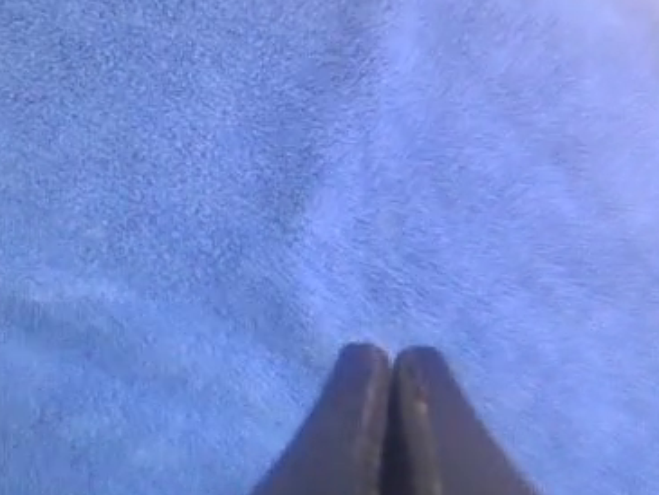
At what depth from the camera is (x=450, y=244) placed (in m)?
0.193

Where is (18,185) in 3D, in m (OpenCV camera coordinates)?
(-0.066, -0.014, 0.195)

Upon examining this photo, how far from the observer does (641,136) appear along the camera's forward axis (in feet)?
0.626

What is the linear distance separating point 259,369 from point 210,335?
1.3 centimetres

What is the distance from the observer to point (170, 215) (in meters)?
0.194

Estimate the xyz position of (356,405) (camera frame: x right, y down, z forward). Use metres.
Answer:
(0.003, 0.017, 0.099)

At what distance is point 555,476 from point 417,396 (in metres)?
0.103

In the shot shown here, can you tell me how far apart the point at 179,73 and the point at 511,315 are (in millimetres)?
89

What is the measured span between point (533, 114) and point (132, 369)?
10.2 cm

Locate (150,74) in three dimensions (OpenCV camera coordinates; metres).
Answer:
(-0.039, -0.038, 0.195)

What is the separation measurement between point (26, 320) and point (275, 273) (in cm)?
5.3

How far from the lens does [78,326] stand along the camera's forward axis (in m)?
0.193

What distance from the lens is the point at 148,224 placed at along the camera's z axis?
19.4cm

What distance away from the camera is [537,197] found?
192 millimetres

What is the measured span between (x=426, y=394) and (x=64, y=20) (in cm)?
13.4

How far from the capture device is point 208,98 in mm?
194

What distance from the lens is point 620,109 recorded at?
19.1cm

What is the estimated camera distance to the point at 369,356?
0.368 feet
